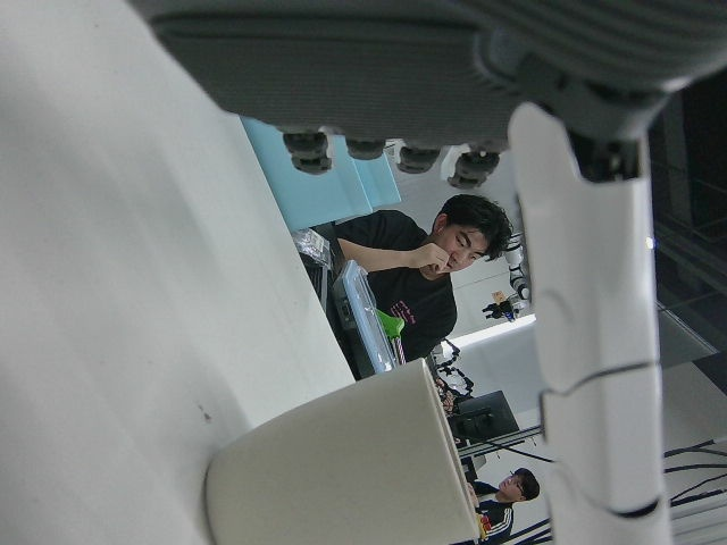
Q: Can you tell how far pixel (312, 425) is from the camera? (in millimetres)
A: 216 millimetres
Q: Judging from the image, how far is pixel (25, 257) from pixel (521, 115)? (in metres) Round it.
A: 0.16 metres
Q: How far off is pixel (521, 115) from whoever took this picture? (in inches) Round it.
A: 3 inches
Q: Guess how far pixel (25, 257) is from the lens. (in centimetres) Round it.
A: 16 centimetres
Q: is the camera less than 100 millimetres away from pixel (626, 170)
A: yes
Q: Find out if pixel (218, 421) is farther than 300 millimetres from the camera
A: no
